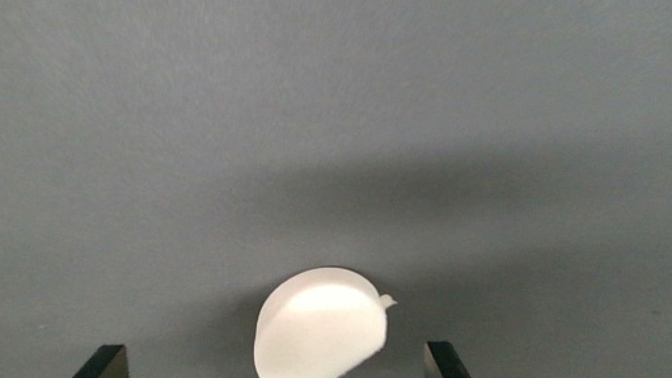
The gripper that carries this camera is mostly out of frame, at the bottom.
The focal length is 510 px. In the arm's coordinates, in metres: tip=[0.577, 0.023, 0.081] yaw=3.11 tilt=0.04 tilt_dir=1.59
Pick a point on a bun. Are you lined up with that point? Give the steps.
Bun: pixel (320, 332)
Where the gripper would land: (288, 296)
Gap right in the picture ≈ 0.014 m
Gap up in the picture ≈ -0.015 m
Picture right, in the arm's axes = (cos(yaw), sin(yaw)) = (cos(3.11), sin(3.11)) = (-1.000, 0.032)
Picture up, in the arm's axes = (-sin(yaw), cos(yaw)) = (-0.032, -1.000)
Move = gap right · picture right + gap up · picture up = 0.014 · (-1.000, 0.032) + (-0.015) · (-0.032, -1.000) = (-0.014, 0.015) m
New position = tip + move = (0.577, 0.023) + (-0.014, 0.015) = (0.563, 0.038) m
Length of the move = √((-0.014)² + 0.015²) = 0.021 m
Lined up (within 0.02 m)? 0.021 ≥ 0.02, so no
